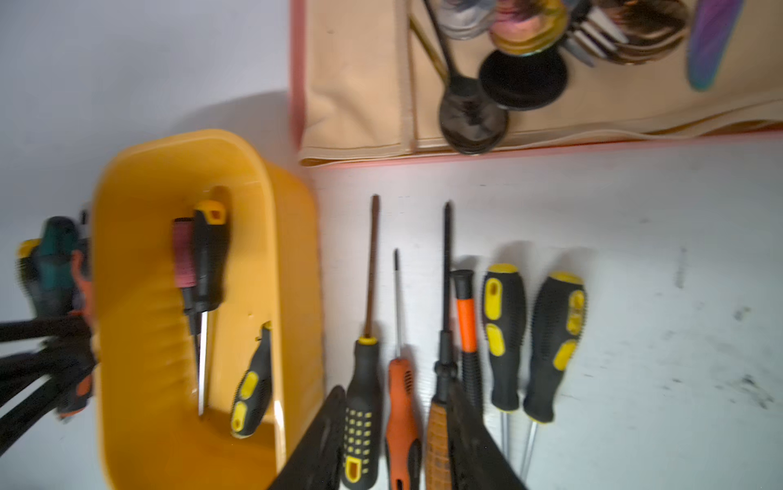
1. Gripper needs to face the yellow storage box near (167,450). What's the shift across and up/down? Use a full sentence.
Getting the TCP in line with the yellow storage box takes 0.186 m left and 0.155 m down.
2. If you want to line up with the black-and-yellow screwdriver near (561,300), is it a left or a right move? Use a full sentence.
In this image, the black-and-yellow screwdriver near (561,300) sits on the gripper's right.
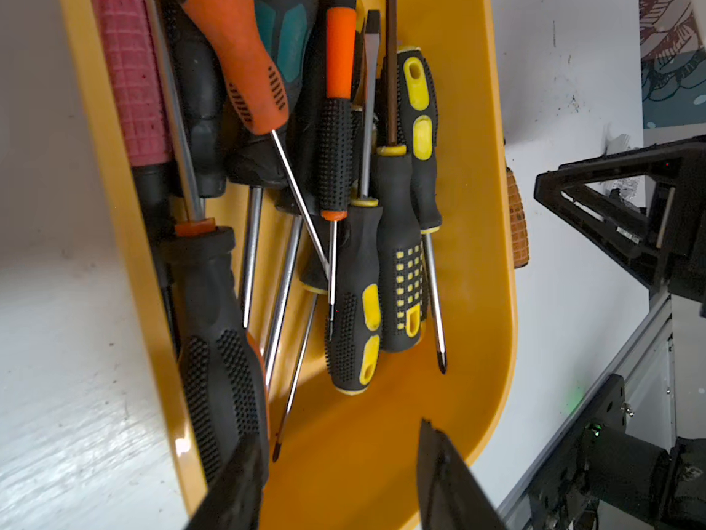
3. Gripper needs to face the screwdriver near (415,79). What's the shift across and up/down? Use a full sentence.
Getting the TCP in line with the screwdriver near (415,79) takes 0.034 m right and 0.054 m up.
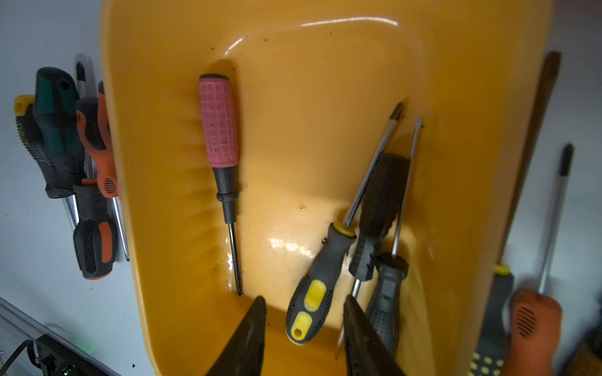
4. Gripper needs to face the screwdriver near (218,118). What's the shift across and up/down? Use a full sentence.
Getting the TCP in line with the screwdriver near (218,118) takes 0.053 m left and 0.065 m up.
